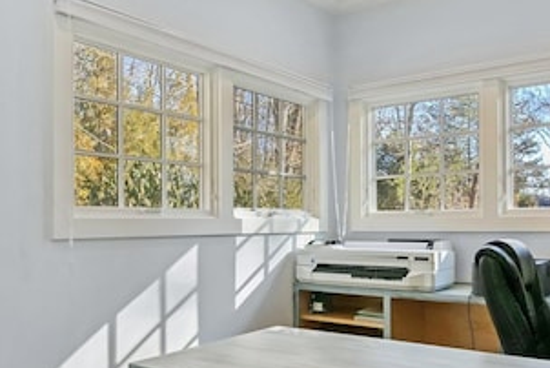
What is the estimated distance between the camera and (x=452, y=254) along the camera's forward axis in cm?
329

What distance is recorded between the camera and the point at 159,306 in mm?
2768

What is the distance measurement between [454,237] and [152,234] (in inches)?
75.0

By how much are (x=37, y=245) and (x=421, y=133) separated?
99.8 inches

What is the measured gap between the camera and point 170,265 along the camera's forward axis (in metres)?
2.83

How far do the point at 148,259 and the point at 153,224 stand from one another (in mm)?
172

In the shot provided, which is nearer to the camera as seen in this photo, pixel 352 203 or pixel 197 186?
pixel 197 186

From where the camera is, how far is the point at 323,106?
401cm

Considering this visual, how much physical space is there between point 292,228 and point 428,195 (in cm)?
96

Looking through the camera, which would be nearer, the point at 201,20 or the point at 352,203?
the point at 201,20

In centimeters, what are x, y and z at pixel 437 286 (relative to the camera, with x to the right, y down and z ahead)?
(93, 59, 302)

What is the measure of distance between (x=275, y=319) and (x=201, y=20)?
1829 mm

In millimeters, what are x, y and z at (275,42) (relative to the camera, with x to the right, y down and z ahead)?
(21, -888, 3607)

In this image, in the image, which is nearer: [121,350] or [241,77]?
[121,350]

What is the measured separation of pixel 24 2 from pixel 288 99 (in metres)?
1.82

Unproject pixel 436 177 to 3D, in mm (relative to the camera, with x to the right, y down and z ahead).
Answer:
(1102, -37, 3668)

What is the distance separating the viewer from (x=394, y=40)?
3.83 meters

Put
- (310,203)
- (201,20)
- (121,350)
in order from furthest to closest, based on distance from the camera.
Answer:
(310,203)
(201,20)
(121,350)

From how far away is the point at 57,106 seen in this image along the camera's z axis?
7.97 ft

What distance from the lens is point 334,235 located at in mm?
3994

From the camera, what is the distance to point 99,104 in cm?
267

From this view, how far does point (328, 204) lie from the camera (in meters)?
3.97

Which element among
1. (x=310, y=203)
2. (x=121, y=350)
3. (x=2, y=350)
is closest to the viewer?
(x=2, y=350)
